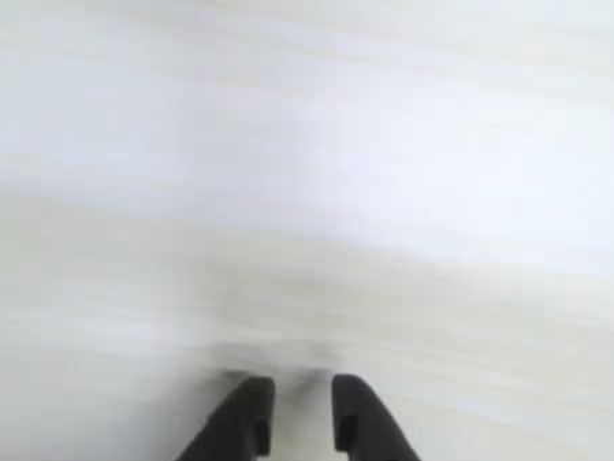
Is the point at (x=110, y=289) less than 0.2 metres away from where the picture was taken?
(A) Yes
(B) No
A
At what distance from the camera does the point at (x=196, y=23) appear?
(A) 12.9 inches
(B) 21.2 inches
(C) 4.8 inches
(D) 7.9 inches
C
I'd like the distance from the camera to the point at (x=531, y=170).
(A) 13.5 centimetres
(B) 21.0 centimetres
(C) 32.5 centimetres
A
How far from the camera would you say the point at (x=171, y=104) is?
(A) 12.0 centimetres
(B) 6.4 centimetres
A
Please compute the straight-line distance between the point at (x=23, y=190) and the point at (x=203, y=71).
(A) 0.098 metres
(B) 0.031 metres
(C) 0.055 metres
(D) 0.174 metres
C
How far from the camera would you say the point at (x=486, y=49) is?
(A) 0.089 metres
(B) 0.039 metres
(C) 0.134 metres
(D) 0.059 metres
C
